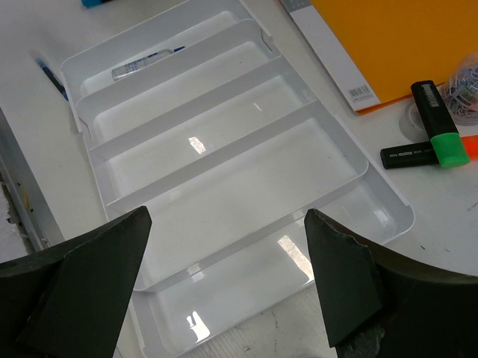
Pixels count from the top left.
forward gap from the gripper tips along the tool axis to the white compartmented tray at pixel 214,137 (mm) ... 193
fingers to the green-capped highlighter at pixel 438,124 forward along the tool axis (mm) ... 154
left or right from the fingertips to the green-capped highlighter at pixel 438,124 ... right
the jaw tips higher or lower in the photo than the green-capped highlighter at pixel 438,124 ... lower
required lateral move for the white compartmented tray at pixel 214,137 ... left
